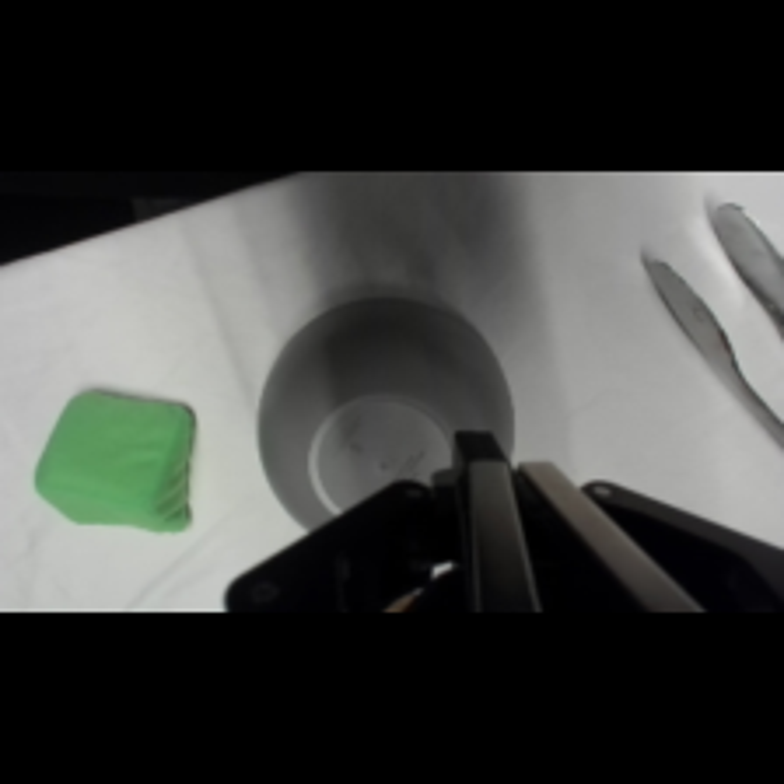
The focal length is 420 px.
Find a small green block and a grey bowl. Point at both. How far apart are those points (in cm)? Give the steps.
Small green block: at (117, 460), depth ≈ 26.4 cm
Grey bowl: at (376, 407), depth ≈ 22.4 cm
Offset across the image ≈ 16.6 cm
Depth offset = 26.4 − 22.4 = 4.0 cm
Total distance = √(offset across the image² + depth offset²) = √(16.6² + 4.0²) = 17.1 cm
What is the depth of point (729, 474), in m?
0.31
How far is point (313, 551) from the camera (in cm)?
9.3
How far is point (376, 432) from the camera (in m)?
0.23
